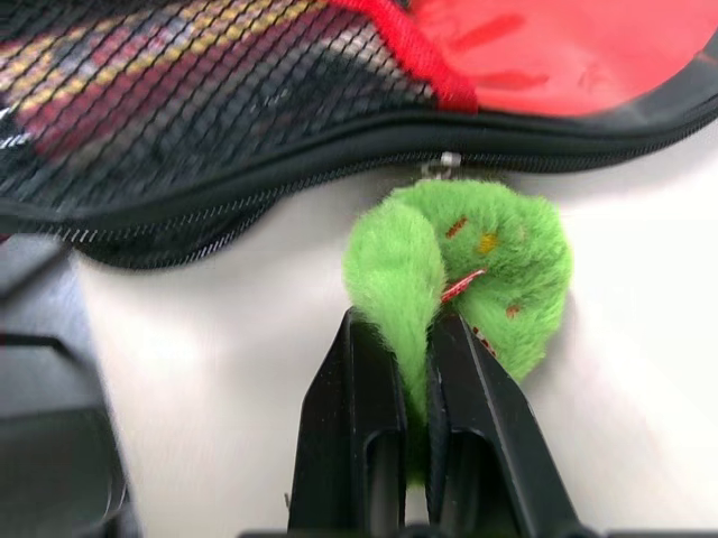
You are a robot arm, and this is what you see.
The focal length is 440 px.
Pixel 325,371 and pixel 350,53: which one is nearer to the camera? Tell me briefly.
The nearer one is pixel 325,371.

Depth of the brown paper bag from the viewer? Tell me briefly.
I can't see the brown paper bag here.

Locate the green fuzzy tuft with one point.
477,263

